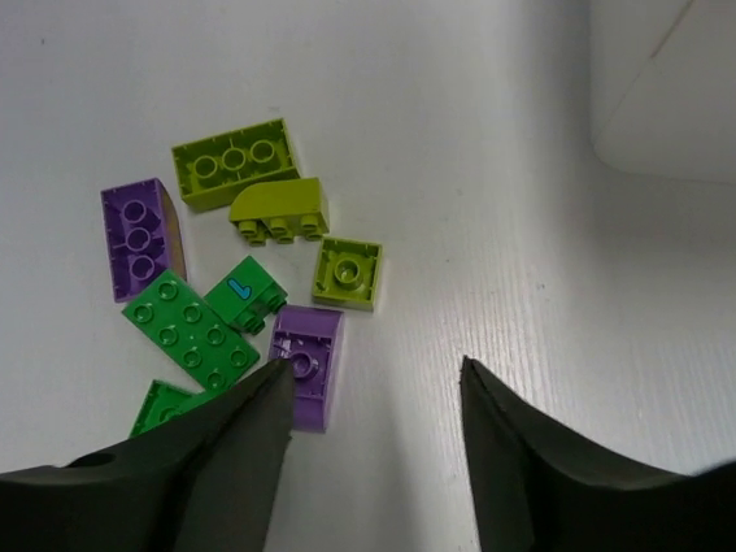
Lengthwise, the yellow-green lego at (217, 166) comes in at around 6.4 cm.
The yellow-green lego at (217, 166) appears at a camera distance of 27.4 cm.
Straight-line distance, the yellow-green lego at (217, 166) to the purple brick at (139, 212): 5.0 cm.
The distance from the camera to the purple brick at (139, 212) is 27.8 cm.
